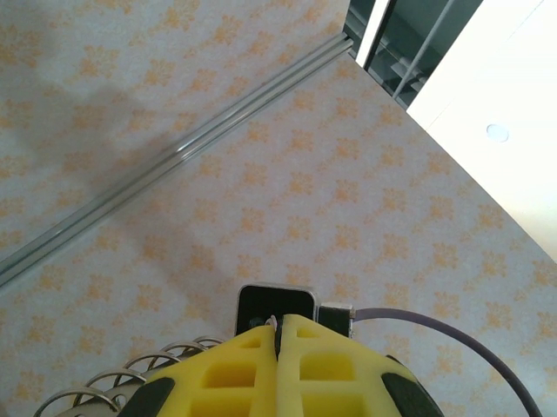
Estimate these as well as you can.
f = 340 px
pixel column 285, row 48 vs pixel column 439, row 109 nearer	pixel column 285, row 48
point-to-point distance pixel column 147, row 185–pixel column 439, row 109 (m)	2.04
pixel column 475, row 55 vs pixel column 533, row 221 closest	pixel column 475, row 55
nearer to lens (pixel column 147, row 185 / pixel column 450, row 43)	pixel column 147, row 185
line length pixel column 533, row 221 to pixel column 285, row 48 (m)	2.11
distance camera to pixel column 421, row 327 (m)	0.63
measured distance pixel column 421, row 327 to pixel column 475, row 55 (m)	1.66
